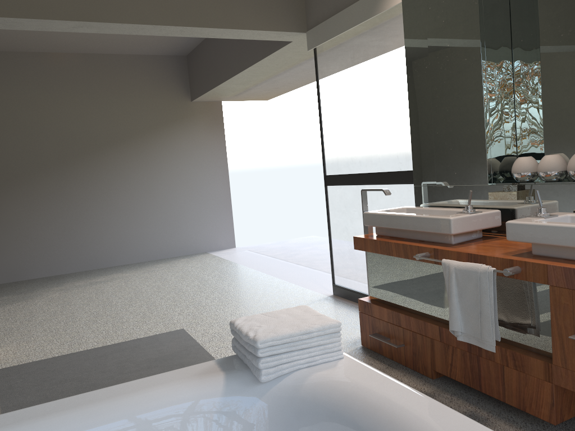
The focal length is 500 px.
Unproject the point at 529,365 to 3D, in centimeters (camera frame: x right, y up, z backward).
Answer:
(100, -64, -206)

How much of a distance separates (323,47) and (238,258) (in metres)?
5.36

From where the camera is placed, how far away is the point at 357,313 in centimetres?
388

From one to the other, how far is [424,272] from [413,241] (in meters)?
0.19

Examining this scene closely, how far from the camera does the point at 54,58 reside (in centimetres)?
670

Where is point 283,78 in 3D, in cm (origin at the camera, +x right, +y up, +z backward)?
(-5, 167, -627)

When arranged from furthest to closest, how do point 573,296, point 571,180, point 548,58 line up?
point 548,58, point 571,180, point 573,296

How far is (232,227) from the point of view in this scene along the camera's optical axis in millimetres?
7916

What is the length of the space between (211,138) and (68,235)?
2498mm

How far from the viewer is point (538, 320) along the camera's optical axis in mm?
2050

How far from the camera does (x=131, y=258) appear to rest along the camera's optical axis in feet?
23.7

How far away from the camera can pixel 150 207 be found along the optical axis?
734cm

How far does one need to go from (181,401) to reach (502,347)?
1412mm

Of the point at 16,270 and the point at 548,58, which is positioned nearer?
the point at 548,58

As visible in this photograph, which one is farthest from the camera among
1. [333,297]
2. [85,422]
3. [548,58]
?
[333,297]

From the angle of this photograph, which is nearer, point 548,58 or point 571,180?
point 571,180

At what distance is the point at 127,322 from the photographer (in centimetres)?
419

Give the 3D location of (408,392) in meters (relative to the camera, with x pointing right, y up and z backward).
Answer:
(0.34, -0.51, -1.40)

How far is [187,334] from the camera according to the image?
3729 millimetres

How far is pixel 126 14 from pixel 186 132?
3.95 m

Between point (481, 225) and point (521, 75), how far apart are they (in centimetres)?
88

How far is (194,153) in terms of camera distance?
760 cm
